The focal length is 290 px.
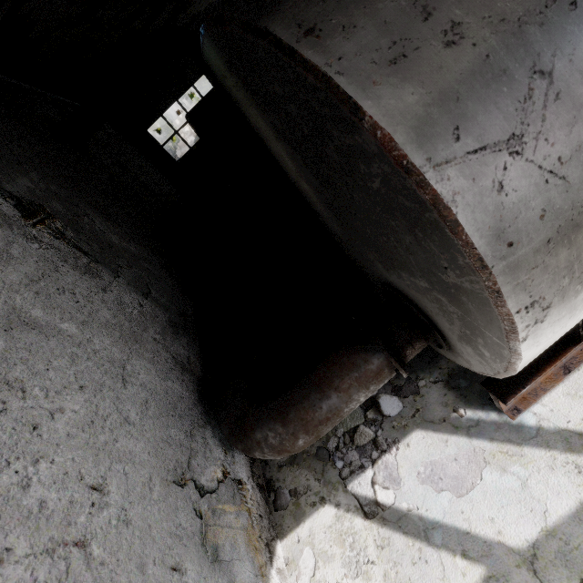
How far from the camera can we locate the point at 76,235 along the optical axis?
4.52m

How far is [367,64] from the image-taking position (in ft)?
3.64

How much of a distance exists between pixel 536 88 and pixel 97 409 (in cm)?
356

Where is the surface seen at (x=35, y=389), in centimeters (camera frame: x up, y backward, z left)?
(-78, -231, 203)

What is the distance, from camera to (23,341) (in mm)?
2521

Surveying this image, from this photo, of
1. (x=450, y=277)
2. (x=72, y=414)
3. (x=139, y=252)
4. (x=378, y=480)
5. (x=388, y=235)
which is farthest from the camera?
(x=139, y=252)

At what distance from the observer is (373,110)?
110 cm

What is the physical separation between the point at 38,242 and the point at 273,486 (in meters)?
4.27

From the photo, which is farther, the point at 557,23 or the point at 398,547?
the point at 398,547

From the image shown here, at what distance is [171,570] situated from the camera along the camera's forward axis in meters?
2.15

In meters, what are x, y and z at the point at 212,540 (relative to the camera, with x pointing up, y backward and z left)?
(-2.22, -2.60, 0.70)

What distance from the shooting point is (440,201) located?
44.3 inches

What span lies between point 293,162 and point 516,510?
10.9ft

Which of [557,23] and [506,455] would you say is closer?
[557,23]

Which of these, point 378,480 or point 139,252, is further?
point 139,252

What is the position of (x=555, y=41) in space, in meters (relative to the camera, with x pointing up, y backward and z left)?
(0.91, -1.06, -0.96)

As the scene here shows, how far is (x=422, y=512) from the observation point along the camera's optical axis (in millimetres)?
2678

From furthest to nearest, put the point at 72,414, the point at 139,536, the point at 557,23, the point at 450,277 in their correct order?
the point at 72,414, the point at 139,536, the point at 450,277, the point at 557,23

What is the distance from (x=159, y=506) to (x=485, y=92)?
3.40 meters

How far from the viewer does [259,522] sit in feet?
10.6

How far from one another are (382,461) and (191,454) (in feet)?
6.74

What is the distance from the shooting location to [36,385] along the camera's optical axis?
2338mm

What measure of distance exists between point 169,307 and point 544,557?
5.43 m
